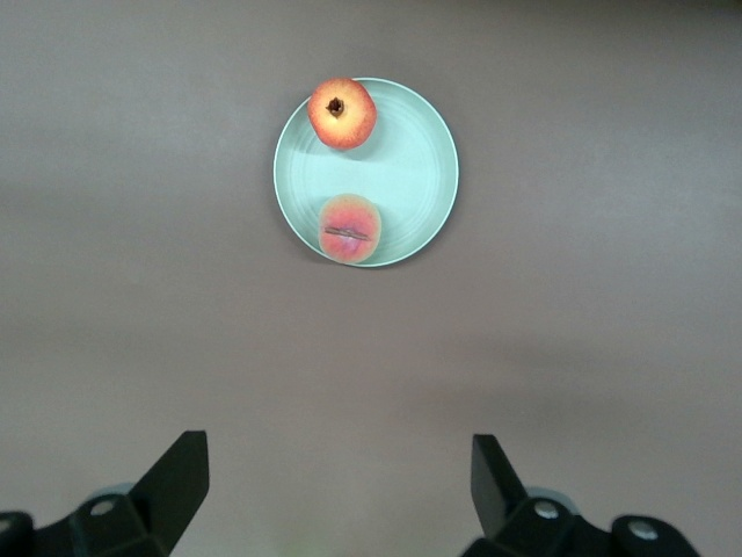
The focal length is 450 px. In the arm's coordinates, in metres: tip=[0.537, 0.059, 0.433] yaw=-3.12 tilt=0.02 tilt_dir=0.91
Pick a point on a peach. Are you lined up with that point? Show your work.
Peach: pixel (349, 217)
Where the gripper would land: (366, 283)
Offset right in the picture ≈ -0.017 m
Offset up in the picture ≈ 0.085 m
Picture right, in the arm's axes = (cos(yaw), sin(yaw)) = (cos(-3.12), sin(-3.12)) = (-1.000, -0.022)
Picture up, in the arm's axes = (-sin(yaw), cos(yaw)) = (0.022, -1.000)
Move = offset right × picture right + offset up × picture up = -0.017 × (-1.000, -0.022) + 0.085 × (0.022, -1.000) = (0.019, -0.085) m
New position = tip + move = (0.537, 0.059) + (0.019, -0.085) = (0.556, -0.026) m
Length of the move = √(0.019² + (-0.085)²) = 0.087 m
Lined up (within 0.02 m)? 0.087 ≥ 0.02, so no
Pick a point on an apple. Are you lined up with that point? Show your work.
Apple: pixel (341, 107)
Where the gripper would land: (366, 283)
Offset right in the picture ≈ -0.023 m
Offset up in the picture ≈ 0.202 m
Picture right, in the arm's axes = (cos(yaw), sin(yaw)) = (cos(-3.12), sin(-3.12)) = (-1.000, -0.022)
Picture up, in the arm's axes = (-sin(yaw), cos(yaw)) = (0.022, -1.000)
Move = offset right × picture right + offset up × picture up = -0.023 × (-1.000, -0.022) + 0.202 × (0.022, -1.000) = (0.027, -0.201) m
New position = tip + move = (0.537, 0.059) + (0.027, -0.201) = (0.564, -0.142) m
Length of the move = √(0.027² + (-0.201)²) = 0.203 m
Lined up (within 0.02 m)? 0.203 ≥ 0.02, so no
